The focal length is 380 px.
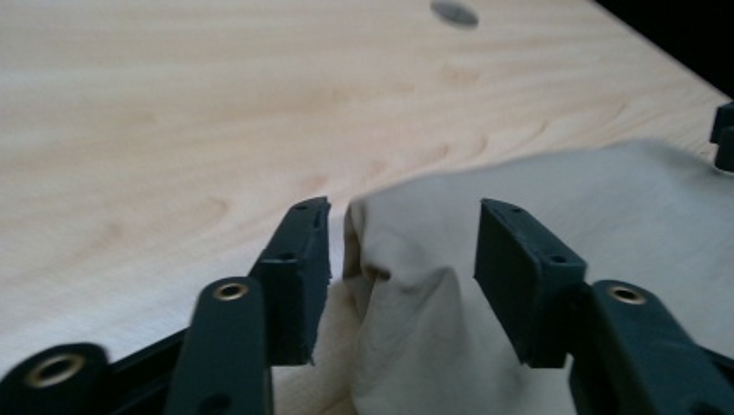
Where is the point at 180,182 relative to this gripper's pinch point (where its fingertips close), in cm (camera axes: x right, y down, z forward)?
(-9.6, -1.9, 5.9)

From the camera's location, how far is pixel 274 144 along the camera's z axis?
0.660 feet

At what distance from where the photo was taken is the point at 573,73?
1.125 ft

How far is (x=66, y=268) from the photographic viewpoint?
5.46 inches

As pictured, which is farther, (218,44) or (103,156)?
(218,44)

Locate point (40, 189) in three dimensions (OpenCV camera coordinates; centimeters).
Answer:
(-13.5, -0.8, 15.5)

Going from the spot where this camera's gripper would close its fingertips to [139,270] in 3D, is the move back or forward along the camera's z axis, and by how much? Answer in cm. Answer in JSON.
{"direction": "forward", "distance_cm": 3.1}

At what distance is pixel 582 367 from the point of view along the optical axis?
2.67 inches

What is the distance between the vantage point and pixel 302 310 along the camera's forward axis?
74 mm

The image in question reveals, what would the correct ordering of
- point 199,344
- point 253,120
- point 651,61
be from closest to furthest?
point 199,344 < point 253,120 < point 651,61

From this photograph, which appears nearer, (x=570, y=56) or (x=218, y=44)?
(x=218, y=44)

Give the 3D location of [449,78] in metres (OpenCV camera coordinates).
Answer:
(0.062, -0.098, 0.284)

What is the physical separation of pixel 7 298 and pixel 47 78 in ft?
0.40

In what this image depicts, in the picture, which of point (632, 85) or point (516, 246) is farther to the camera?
point (632, 85)

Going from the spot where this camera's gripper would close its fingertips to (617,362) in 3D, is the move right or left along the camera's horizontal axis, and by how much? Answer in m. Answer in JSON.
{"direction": "right", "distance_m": 0.027}

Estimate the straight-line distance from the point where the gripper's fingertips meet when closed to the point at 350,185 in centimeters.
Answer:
8.7

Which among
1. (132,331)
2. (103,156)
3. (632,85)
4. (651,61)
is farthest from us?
(651,61)

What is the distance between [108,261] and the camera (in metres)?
0.14

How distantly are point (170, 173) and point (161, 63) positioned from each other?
0.282 ft

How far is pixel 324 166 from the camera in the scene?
200mm

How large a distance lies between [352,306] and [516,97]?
0.22 m

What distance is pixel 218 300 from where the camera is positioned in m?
0.07

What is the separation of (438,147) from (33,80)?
0.22 metres

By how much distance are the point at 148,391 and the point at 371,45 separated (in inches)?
10.84

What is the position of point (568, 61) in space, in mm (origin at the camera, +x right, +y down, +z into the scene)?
(192, -140, 355)

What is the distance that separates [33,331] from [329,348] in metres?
0.10

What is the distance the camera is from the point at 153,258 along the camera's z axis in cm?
14.9
